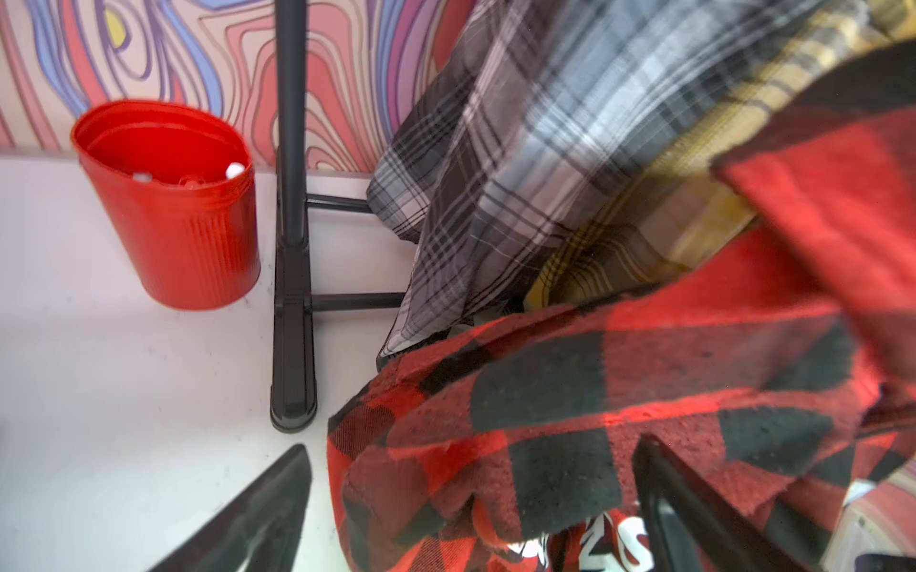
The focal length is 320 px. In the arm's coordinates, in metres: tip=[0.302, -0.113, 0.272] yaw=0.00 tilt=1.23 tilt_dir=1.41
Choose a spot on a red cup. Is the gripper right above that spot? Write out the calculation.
Red cup: pixel (186, 221)
Going straight down, the gripper lands at: (338, 543)
Offset right in the picture ≈ -0.177 m
Offset up in the picture ≈ 0.178 m
Picture right, in the arm's axes = (cos(yaw), sin(yaw)) = (cos(0.00), sin(0.00)) = (1.000, 0.000)
Picture up, in the arm's axes = (-sin(yaw), cos(yaw)) = (0.000, 1.000)
Move = offset right × picture right + offset up × picture up = -0.177 × (1.000, 0.000) + 0.178 × (0.000, 1.000) = (-0.177, 0.178) m
Target = tip + move = (0.302, -0.113) + (-0.177, 0.178) = (0.125, 0.065) m
Length of the move = √((-0.177)² + 0.178²) = 0.251 m
Lined up (within 0.02 m)? 0.251 ≥ 0.02, so no
